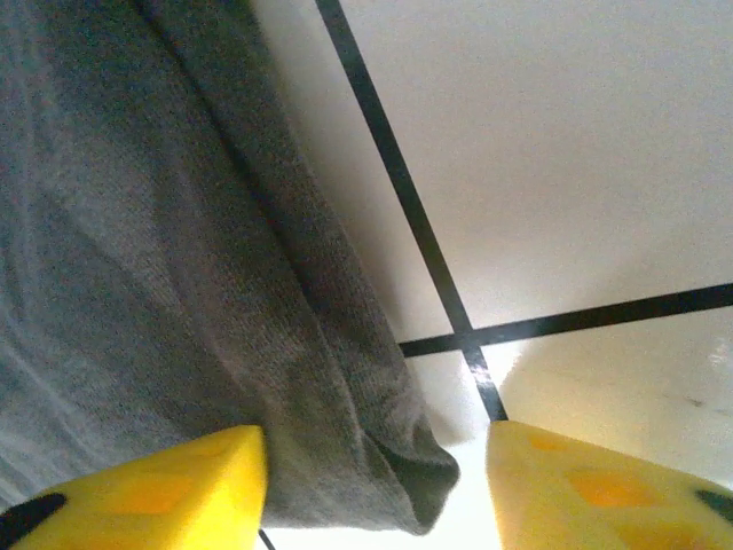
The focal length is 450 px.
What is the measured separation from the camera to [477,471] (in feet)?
0.347

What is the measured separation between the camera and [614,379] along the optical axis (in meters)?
0.082

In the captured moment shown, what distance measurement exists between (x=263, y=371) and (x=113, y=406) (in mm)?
52

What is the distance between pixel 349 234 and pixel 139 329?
0.056 m

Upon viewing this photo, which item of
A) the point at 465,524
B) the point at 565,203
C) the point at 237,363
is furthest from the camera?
the point at 465,524

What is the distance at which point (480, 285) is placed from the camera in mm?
85

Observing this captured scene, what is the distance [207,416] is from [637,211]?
9.7 centimetres

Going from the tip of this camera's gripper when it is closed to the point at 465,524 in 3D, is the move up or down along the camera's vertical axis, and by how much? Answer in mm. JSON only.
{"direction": "down", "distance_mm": 28}

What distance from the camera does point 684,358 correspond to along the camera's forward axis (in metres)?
0.075

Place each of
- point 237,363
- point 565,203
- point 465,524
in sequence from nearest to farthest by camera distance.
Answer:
point 565,203, point 237,363, point 465,524

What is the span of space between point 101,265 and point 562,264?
9.8 cm

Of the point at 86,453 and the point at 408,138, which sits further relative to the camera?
the point at 86,453

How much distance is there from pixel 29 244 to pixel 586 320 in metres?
0.129

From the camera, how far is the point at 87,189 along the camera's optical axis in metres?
0.095

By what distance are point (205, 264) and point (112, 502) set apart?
0.143 feet

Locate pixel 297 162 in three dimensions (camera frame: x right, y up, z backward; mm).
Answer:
(-12, 21, -82)

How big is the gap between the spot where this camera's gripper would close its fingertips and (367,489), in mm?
13

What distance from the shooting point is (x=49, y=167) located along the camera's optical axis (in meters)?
0.099

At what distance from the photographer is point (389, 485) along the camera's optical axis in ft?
0.320

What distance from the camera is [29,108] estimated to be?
0.097m

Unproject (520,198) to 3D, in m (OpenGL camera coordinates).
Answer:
(0.026, 0.013, -0.075)

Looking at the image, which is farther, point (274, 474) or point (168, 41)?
point (274, 474)

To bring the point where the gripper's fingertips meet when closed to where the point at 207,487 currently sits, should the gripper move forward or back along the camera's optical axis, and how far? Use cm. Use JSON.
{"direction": "back", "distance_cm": 2.7}

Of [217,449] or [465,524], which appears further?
[465,524]

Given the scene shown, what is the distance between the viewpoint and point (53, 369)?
0.402 feet

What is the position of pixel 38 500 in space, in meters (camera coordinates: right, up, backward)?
(-0.046, -0.031, -0.063)

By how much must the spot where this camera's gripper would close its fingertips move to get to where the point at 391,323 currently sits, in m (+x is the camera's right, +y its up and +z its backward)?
(0.003, 0.025, -0.004)
